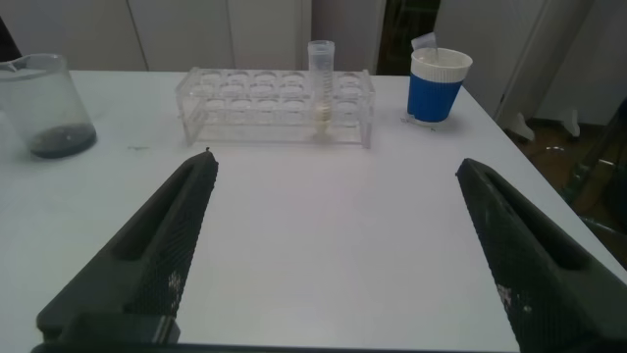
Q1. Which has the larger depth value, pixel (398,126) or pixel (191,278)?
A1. Pixel (398,126)

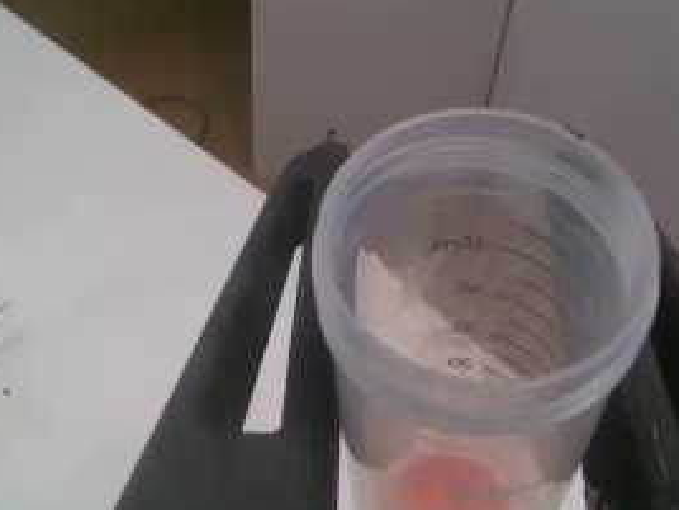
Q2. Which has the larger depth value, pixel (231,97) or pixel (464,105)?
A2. Pixel (231,97)

